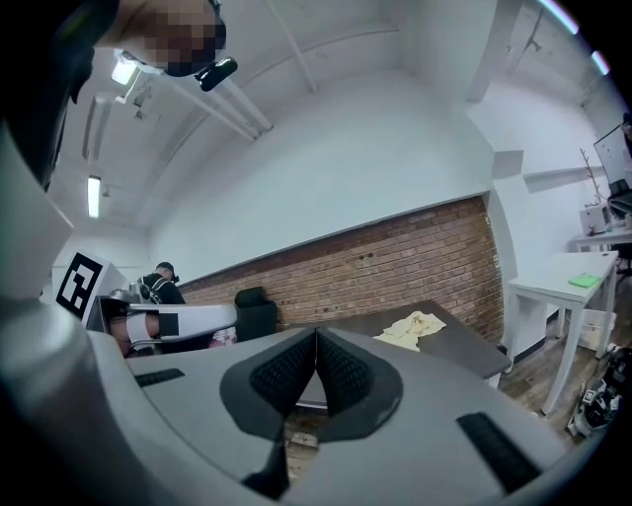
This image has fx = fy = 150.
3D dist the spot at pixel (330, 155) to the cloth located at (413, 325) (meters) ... 1.3
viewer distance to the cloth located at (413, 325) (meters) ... 0.6
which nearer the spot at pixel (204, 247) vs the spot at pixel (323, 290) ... spot at pixel (323, 290)
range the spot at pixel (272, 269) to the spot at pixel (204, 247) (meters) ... 1.0
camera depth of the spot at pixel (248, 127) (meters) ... 1.2
